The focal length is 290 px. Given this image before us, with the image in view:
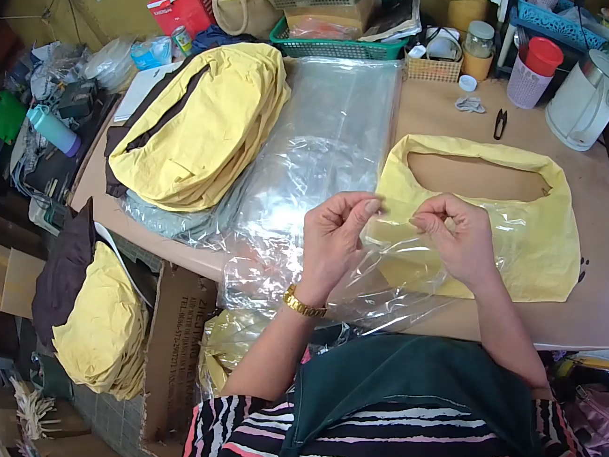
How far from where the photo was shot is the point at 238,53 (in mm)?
537

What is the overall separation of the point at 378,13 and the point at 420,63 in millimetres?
241

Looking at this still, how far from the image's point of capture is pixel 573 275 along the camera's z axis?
1.046 feet

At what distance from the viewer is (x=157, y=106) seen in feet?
1.852

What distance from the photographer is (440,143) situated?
44.5 centimetres

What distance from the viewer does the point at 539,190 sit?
41.1 centimetres

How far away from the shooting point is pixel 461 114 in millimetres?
496

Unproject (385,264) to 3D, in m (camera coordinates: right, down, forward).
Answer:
(0.121, 0.055, 0.422)

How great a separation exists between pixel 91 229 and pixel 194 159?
46.0 cm

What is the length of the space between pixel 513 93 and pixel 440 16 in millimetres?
283

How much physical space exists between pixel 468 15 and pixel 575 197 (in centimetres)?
48.2

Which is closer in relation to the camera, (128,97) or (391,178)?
(391,178)

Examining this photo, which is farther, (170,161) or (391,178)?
(170,161)

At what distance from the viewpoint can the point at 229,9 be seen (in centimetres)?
56.8

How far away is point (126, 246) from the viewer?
63.93 inches

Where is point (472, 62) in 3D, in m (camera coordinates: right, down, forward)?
(0.366, -0.376, 0.488)

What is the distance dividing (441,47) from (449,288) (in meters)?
0.543

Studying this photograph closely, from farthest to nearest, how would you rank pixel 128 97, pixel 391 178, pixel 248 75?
pixel 128 97, pixel 248 75, pixel 391 178

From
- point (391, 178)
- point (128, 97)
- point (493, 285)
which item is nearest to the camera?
point (493, 285)

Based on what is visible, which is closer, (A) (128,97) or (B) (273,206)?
(B) (273,206)

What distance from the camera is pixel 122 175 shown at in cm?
48.7

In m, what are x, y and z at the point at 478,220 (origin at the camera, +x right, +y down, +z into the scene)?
(0.172, -0.007, 0.250)

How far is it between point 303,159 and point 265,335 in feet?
1.059
